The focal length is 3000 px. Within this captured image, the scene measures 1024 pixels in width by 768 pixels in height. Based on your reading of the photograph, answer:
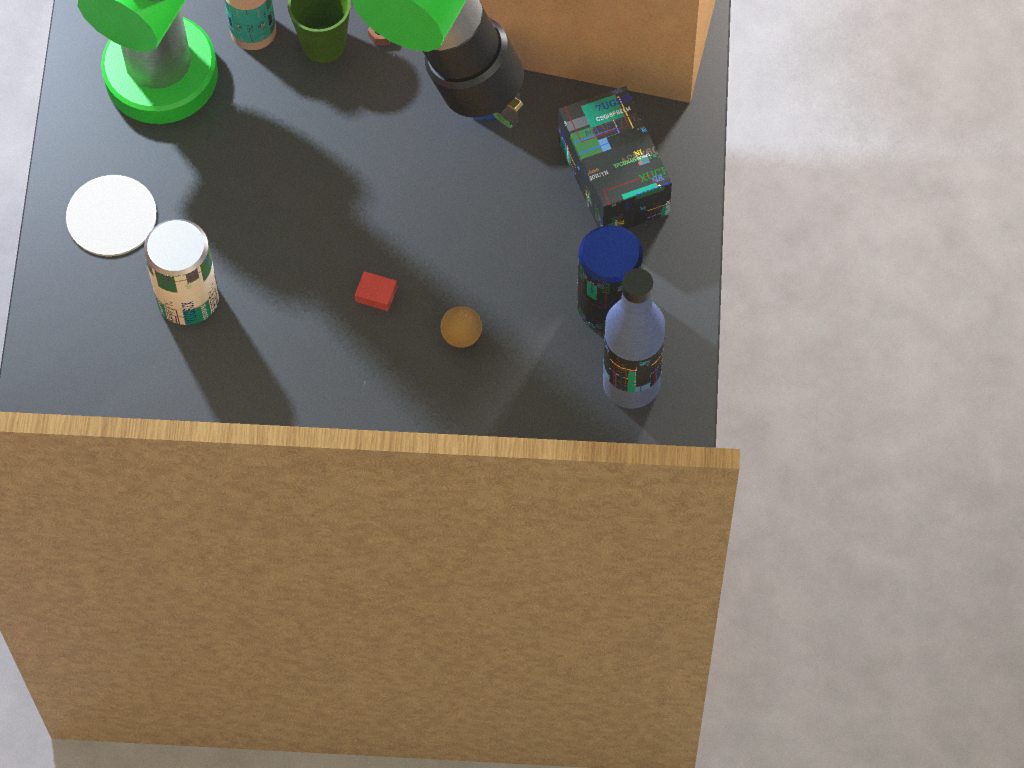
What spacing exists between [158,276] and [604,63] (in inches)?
21.50

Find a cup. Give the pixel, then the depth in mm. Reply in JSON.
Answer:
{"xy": [321, 27], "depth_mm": 3313}

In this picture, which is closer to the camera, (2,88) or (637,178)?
(637,178)

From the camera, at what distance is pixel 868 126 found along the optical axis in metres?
3.95

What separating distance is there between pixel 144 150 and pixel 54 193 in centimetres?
10.8

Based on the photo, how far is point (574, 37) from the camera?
126.27 inches

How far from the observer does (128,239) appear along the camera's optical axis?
3.20m

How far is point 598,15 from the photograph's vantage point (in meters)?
3.16

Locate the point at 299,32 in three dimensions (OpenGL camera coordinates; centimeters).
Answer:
(-23.0, 38.0, -324.3)

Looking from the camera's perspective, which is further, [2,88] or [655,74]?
[2,88]

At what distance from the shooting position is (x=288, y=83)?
3288 millimetres

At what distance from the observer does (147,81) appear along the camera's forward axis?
3.23 metres

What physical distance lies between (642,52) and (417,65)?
26.0 centimetres

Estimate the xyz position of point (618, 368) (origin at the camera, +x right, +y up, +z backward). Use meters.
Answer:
(0.108, 0.016, -3.041)

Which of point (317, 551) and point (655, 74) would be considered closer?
point (317, 551)

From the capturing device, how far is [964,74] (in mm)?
3982

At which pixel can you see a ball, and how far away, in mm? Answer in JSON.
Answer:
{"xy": [461, 326], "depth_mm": 3115}

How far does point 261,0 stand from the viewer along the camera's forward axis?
3227 millimetres

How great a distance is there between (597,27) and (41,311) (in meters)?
0.66
